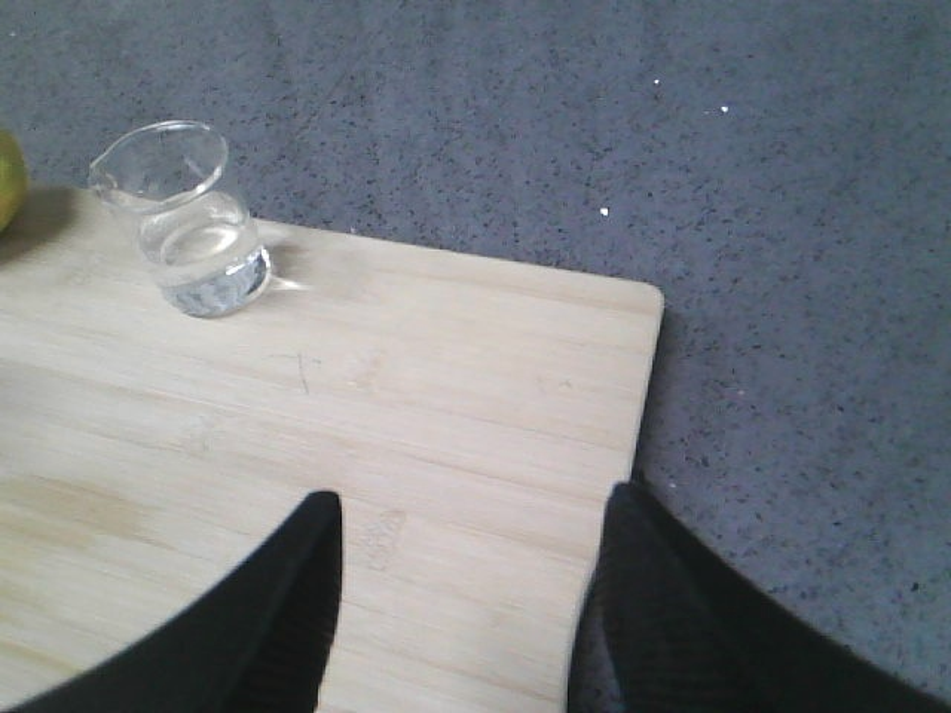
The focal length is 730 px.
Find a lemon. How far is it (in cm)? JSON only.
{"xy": [11, 156], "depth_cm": 31.3}
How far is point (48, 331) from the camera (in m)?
0.297
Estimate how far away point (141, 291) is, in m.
0.307
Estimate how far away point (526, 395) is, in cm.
25.9
